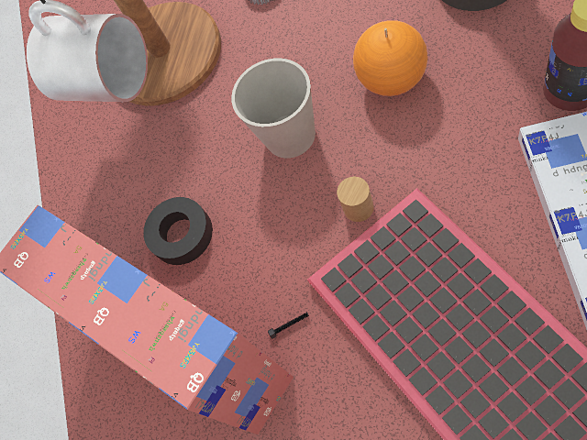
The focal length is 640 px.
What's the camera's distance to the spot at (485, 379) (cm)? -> 49.8
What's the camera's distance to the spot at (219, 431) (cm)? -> 54.3
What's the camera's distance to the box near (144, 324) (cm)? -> 42.4
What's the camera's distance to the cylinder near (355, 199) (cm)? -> 56.2
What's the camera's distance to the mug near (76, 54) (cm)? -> 56.0
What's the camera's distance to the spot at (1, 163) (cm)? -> 163.7
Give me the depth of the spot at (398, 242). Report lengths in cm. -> 55.6
